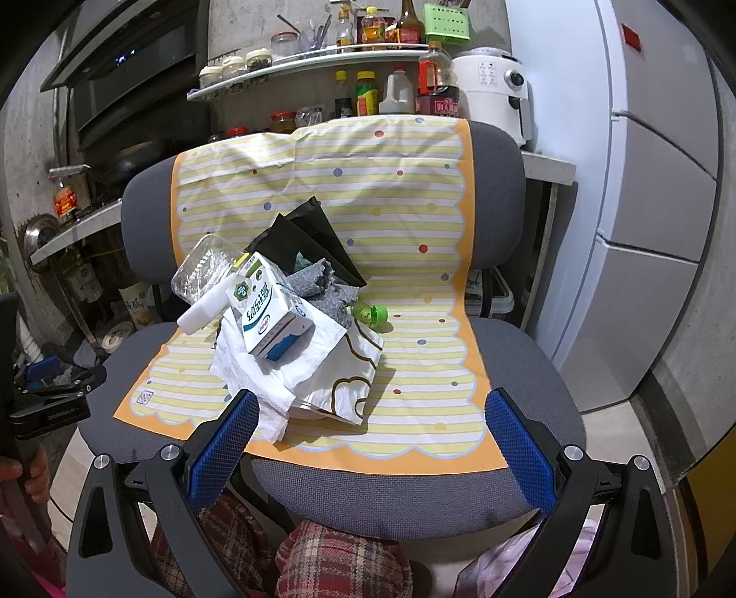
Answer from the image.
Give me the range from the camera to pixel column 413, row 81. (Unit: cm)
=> 63
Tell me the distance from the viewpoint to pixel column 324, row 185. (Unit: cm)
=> 42
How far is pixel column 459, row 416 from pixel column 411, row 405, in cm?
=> 6
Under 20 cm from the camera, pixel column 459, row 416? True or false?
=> false
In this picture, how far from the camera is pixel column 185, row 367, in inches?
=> 16
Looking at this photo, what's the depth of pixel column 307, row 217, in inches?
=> 16
